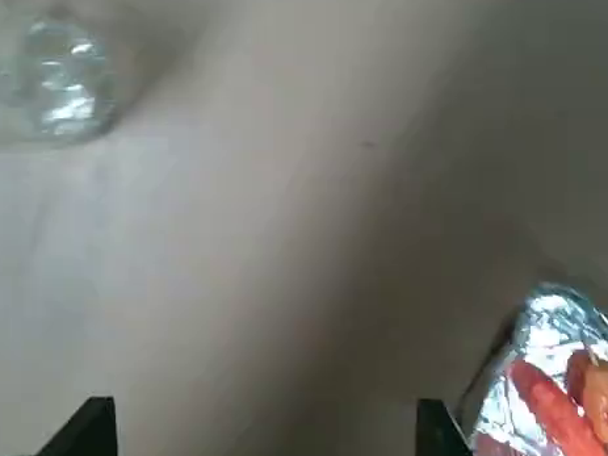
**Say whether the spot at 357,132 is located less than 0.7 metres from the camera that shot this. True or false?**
true

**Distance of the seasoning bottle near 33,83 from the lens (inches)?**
13.2 inches.

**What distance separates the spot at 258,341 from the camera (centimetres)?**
37.6 centimetres or so.

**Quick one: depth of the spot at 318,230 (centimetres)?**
About 35.7 centimetres.

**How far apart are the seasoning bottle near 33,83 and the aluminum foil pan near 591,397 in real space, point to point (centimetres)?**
Around 45.2 centimetres.

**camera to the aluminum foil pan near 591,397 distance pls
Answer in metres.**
0.374 metres or so.

